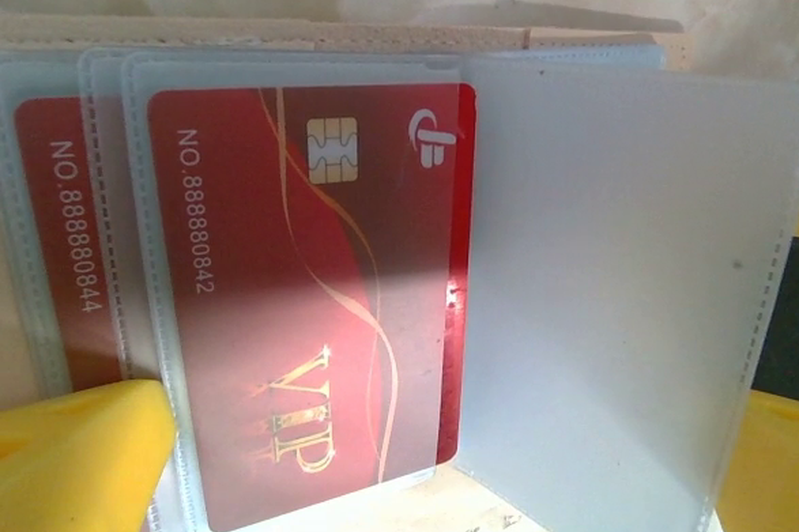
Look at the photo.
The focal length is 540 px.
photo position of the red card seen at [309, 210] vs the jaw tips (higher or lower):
higher
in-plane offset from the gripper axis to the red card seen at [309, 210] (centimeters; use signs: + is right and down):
(-2, -3)
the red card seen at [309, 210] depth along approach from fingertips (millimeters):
13
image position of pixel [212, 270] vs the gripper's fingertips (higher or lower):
higher
